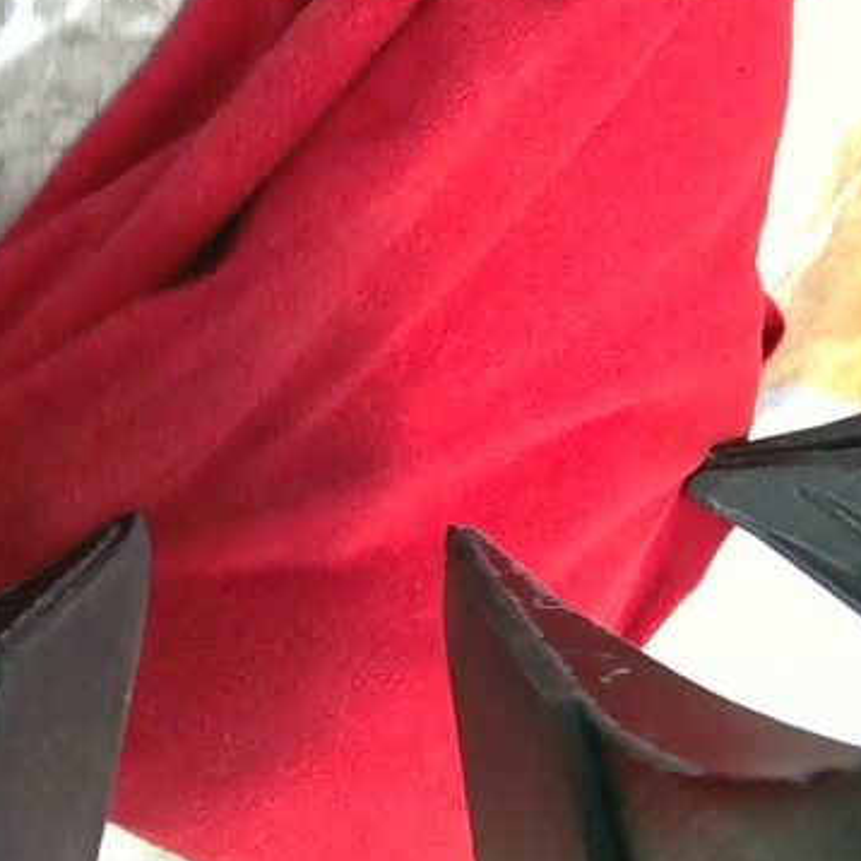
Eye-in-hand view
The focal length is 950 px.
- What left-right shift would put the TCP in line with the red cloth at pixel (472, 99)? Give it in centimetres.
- Right: 2.7 centimetres.
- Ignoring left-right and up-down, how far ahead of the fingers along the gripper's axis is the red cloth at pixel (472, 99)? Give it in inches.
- 1.9 inches.
